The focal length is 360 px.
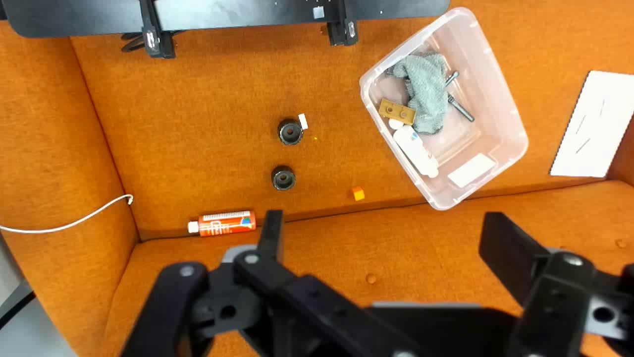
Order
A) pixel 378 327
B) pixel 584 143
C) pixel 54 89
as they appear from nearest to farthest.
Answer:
pixel 378 327 < pixel 54 89 < pixel 584 143

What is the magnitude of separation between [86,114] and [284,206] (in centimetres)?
48.2

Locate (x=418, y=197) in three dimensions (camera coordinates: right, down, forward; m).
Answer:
(0.281, 0.047, 1.013)

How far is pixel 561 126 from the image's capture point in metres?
1.00

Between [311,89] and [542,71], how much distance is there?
1.967 ft

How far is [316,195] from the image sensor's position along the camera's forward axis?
95.5cm

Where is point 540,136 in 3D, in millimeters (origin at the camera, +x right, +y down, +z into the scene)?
(612, -121, 999)

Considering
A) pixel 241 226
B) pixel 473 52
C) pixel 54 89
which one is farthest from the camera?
pixel 241 226

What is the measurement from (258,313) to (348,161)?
2.721 feet

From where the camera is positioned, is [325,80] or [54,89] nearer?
[54,89]

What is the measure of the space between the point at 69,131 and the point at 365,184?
668mm

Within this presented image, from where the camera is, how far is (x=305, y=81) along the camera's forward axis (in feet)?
2.75

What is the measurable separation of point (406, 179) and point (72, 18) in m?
0.79

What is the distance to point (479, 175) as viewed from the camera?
0.86 metres

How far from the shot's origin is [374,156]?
0.94m

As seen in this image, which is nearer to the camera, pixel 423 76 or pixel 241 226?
pixel 423 76

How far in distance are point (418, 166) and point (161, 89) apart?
624mm

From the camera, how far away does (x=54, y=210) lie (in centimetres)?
69.4

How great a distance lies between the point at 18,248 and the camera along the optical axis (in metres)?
0.69

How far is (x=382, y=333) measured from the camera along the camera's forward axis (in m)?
0.08

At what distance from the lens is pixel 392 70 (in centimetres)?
82.6

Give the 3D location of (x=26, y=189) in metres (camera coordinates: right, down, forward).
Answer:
(-0.525, 0.017, 0.656)

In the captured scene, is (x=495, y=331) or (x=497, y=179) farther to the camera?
(x=497, y=179)
